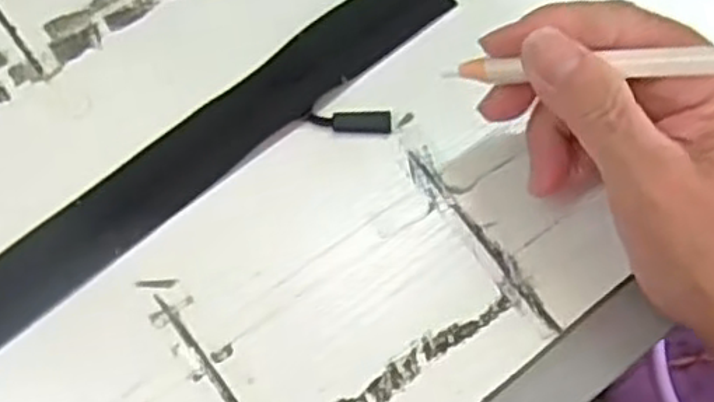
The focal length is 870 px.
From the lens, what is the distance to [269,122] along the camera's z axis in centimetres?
35.5

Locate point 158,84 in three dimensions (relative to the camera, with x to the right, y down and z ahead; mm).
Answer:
(-83, -48, 361)

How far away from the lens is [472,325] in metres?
0.330

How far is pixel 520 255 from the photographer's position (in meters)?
0.339

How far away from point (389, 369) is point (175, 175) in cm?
11.5

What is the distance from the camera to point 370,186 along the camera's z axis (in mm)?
348

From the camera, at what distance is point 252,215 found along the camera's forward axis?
341 millimetres

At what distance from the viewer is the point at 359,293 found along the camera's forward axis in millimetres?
332

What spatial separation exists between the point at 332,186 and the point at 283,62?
2.34 inches

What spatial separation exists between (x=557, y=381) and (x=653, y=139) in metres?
0.102

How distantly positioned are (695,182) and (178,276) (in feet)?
0.614

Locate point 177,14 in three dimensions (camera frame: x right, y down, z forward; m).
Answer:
(-0.078, -0.080, 0.375)

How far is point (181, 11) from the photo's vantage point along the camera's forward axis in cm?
37.5

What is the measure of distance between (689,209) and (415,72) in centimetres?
13.1

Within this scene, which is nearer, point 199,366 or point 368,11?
point 199,366

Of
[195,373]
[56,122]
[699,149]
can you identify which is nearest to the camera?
[699,149]

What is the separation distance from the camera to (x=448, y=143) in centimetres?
35.7

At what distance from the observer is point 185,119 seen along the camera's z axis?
0.356 metres

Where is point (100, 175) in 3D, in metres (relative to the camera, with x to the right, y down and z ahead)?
(-0.103, -0.010, 0.347)

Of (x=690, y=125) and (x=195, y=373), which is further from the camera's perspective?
(x=195, y=373)

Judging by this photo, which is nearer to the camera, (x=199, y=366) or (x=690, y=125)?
(x=690, y=125)

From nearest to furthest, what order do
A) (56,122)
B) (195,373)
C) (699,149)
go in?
(699,149), (195,373), (56,122)
